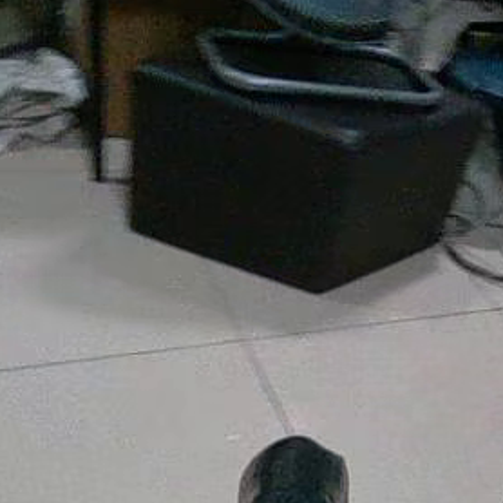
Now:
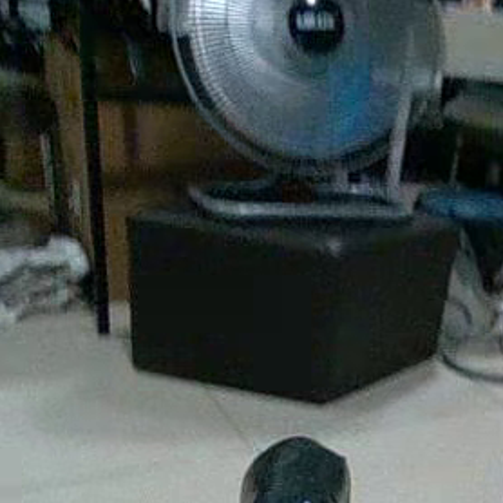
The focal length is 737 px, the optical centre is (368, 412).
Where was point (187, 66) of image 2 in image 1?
out of view
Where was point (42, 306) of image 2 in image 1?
[33, 134]
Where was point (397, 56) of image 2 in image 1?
out of view
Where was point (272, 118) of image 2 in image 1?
out of view
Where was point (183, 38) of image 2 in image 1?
out of view
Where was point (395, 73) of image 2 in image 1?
out of view
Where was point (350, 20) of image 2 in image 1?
out of view
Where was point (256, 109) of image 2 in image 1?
out of view
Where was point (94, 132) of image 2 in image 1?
out of view
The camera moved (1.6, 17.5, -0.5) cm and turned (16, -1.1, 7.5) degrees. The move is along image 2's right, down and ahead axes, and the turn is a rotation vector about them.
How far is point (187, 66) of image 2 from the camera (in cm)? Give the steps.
Same point in image 1: out of view, so can't triangulate
Depth by eye ~ 114.3 cm
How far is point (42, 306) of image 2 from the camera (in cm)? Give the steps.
Same point in image 1: (33, 134)
Lens distortion: small
With the camera's turn undone = (33, 134) rotated by (-16, 1.1, -7.5) degrees = (49, 394)
Disparity in y = 394 - 306 = 88 px
Pixels from centre = 394 - 412 = -18 px
Depth = (focal length * move down - pixels from centre * move ahead) / disparity = (737 * 17.5 - (-18) * (-0.5)) / 88 = (12897.5 - 9) / 88 = 12888.5 / 88 = 146.5 cm
